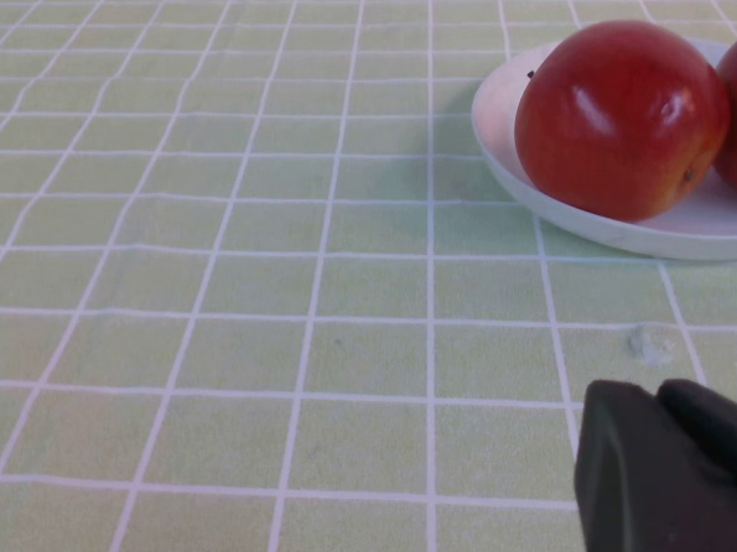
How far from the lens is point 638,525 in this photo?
0.072 m

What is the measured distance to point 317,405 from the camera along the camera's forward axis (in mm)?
268

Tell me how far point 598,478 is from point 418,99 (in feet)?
1.150

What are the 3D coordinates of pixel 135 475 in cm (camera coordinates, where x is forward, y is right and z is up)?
(24.9, -7.7, -6.7)

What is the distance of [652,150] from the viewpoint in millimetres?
288

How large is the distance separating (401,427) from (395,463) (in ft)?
0.048

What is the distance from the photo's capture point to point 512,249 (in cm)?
32.8

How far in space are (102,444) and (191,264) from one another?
96 mm

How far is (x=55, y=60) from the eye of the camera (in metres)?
0.485

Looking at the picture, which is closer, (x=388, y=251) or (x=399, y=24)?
(x=388, y=251)

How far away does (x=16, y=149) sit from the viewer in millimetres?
406

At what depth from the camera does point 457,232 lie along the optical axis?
0.338 m

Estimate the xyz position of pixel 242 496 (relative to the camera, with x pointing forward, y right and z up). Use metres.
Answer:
(0.241, -0.041, -0.071)

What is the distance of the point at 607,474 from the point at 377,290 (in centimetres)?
21.6

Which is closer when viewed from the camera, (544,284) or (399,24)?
(544,284)

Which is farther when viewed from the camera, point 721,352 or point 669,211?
point 669,211

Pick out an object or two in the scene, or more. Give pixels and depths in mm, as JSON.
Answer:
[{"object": "apple", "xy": [618, 116], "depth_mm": 287}]

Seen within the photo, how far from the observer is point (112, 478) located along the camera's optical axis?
0.815 feet
